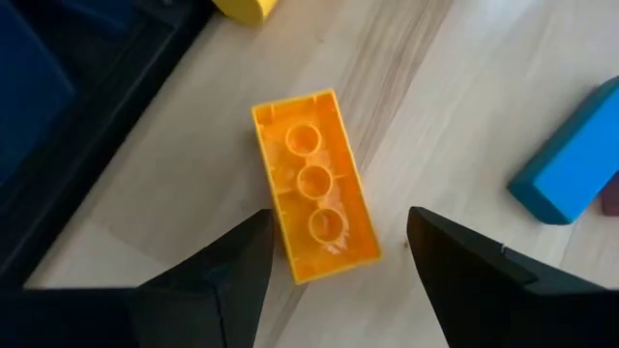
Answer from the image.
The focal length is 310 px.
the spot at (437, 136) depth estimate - 5.5 inches
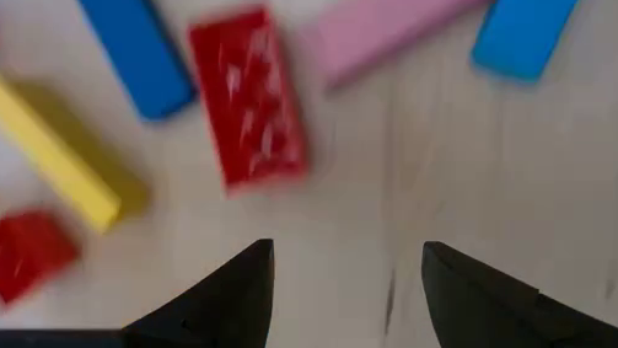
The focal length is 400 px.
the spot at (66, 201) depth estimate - 7.2 inches
